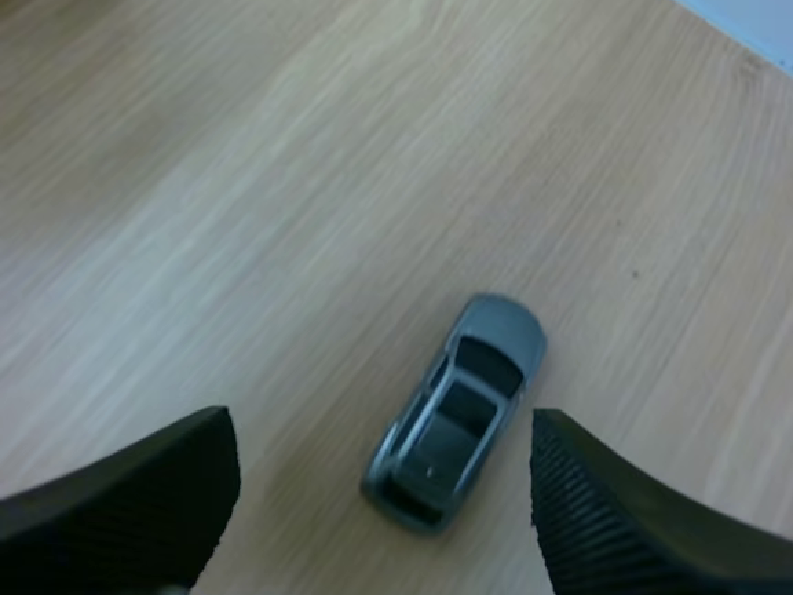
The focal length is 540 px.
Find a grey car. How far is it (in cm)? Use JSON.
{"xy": [457, 411], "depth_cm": 13.4}
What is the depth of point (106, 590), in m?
0.07
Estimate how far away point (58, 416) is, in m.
0.14
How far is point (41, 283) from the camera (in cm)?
15.0
